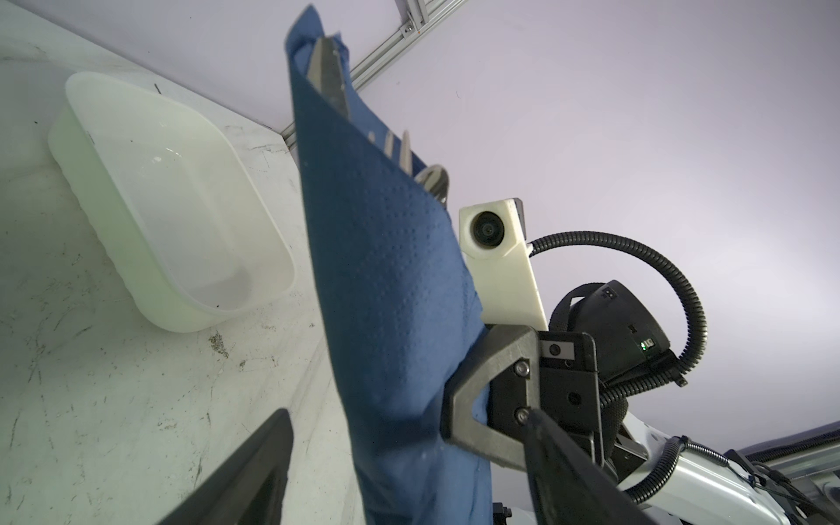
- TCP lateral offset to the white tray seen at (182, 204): Left: 28 centimeters.
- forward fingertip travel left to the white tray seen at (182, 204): 29 centimeters.
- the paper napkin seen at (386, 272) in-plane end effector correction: Left: 1 centimeter, up: 5 centimeters.
